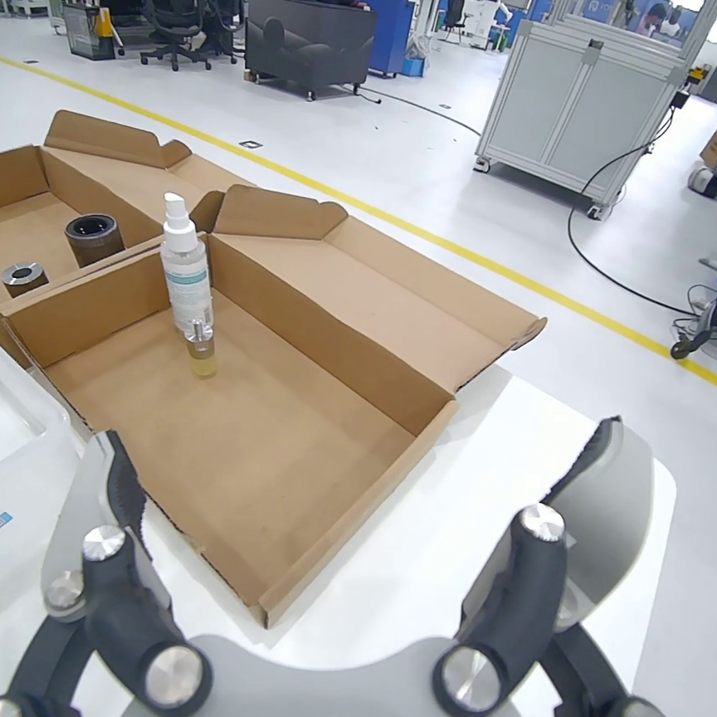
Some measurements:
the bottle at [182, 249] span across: 3.9 cm
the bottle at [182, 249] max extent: 16.2 cm
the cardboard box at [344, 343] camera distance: 38.2 cm
